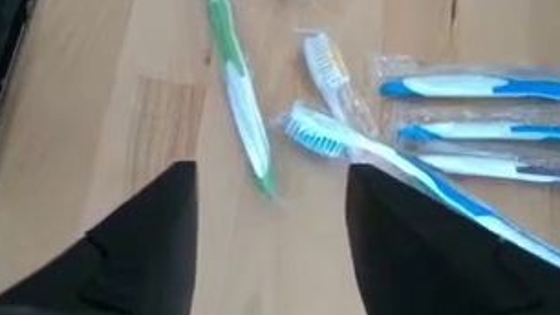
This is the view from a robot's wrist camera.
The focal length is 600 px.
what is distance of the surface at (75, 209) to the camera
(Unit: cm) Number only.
27.3

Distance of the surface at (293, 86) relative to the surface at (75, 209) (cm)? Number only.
12.7

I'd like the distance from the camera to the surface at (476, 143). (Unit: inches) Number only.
12.9

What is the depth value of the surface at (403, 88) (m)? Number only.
0.327

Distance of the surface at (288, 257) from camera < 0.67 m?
Yes

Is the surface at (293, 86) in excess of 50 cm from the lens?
No

